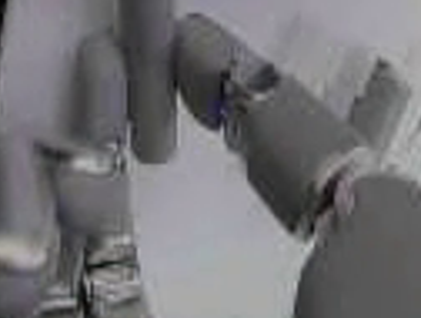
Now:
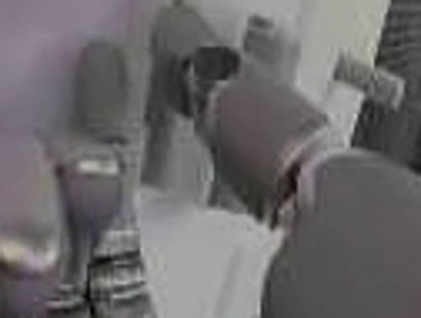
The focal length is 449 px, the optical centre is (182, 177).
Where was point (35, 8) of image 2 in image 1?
out of view
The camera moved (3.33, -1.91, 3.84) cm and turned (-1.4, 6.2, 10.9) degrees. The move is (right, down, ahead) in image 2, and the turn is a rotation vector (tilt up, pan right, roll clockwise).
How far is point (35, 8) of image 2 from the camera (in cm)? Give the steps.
Same point in image 1: out of view, so can't triangulate
Depth ≈ 11.3 cm
